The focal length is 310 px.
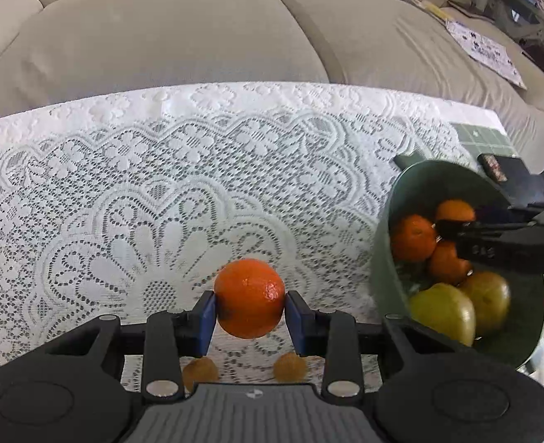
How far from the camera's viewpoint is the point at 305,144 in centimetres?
34.9

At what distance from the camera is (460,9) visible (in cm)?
88.0

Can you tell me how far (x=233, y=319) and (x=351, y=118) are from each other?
1.101 feet

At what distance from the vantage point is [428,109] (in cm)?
45.0

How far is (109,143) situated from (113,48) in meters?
0.250

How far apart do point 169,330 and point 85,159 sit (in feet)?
0.947

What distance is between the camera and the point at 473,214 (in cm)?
25.7

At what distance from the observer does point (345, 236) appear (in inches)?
11.47

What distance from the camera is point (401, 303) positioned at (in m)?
0.179

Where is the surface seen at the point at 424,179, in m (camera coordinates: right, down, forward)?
(0.141, -0.039, 0.258)

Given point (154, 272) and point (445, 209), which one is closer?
point (154, 272)

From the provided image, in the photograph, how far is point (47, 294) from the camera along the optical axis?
0.212 metres

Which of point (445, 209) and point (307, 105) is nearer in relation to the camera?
point (445, 209)

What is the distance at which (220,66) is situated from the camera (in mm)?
426

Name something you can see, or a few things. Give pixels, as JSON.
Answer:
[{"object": "lace-covered table", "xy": [87, 205]}]

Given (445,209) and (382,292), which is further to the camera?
(445,209)

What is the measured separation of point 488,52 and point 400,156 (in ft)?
3.038

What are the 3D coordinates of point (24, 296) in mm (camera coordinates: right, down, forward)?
(-221, 68, 205)
